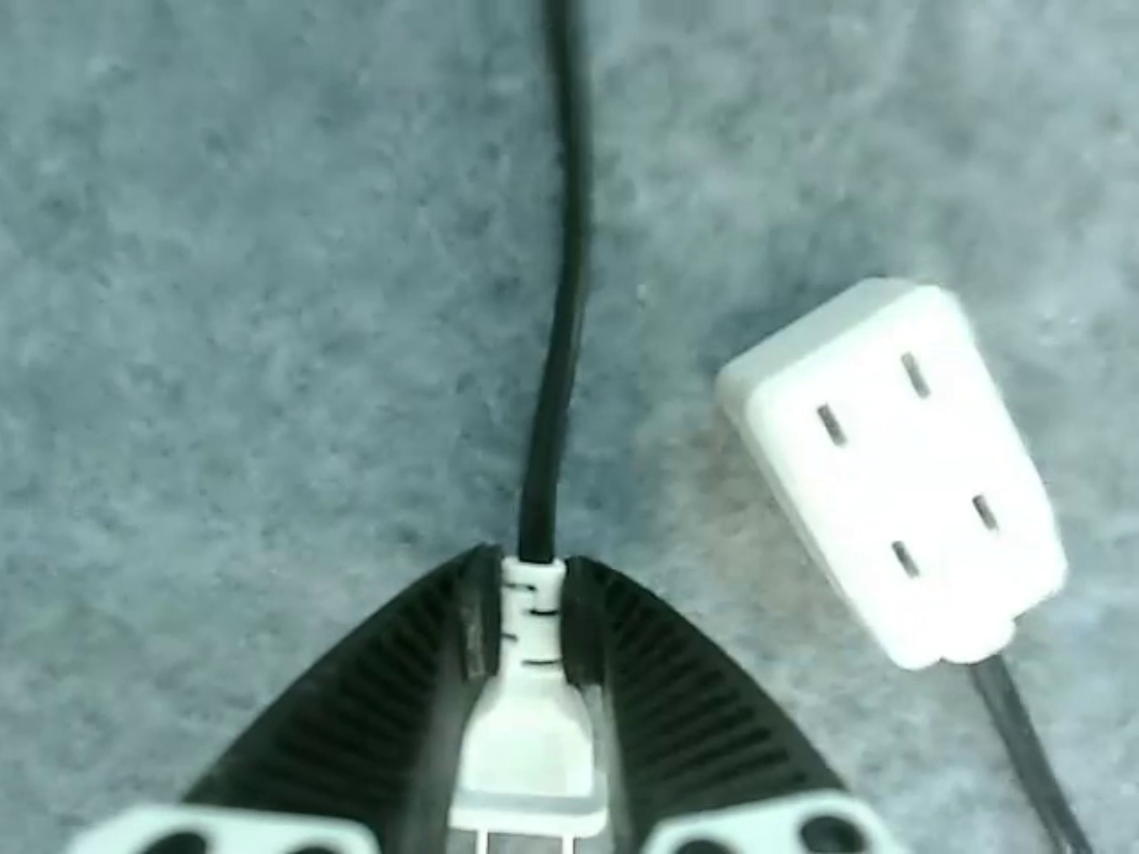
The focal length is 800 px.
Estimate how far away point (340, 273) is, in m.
0.142
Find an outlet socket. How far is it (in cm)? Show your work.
Position in the image: (888, 472)
Opposite edges: (803, 540), (1010, 418)
Size in the image = sqrt((1010 - 803)**2 + (540 - 418)**2) = 240 px
Actual size ~ 3.9 cm
Distance = focal length * actual size / size in the image = 800 * 3.9 / 240 = 13.0 cm
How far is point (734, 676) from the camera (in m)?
0.098
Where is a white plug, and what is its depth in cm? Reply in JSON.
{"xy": [525, 730], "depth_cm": 12.0}
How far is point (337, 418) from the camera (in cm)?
14.7
